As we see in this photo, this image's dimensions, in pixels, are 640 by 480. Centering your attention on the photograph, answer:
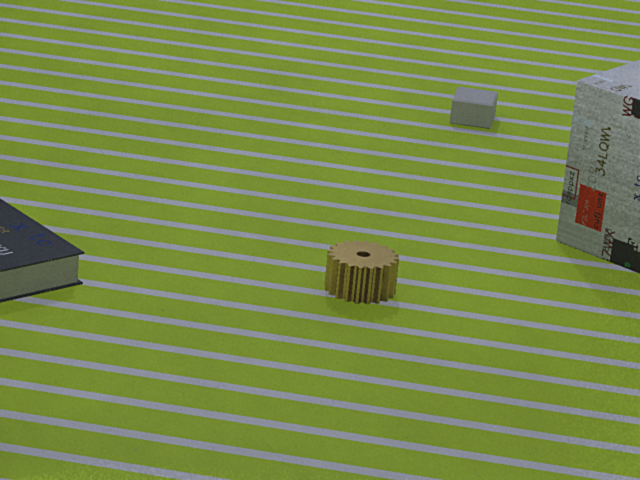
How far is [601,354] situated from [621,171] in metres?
0.125

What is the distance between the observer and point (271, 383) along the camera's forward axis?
3.490ft

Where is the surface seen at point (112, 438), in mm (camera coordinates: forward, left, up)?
(1003, 87, -83)

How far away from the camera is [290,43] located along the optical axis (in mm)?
1518

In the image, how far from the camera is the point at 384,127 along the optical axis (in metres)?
1.388

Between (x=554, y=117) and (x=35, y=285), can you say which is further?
(x=554, y=117)

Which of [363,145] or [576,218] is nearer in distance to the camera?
[576,218]

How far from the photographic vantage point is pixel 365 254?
45.84 inches

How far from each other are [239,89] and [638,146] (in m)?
0.313

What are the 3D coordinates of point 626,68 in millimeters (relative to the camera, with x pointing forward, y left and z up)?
(1236, -159, 89)

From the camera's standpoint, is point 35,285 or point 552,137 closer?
point 35,285

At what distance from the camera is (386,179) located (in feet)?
4.298

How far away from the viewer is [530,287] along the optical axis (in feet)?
3.900

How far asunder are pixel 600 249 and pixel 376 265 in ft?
0.466

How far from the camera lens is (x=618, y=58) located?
60.93 inches

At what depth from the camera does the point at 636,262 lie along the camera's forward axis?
3.988 feet

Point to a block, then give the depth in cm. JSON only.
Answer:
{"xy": [473, 107], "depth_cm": 139.6}

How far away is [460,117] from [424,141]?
0.040 meters
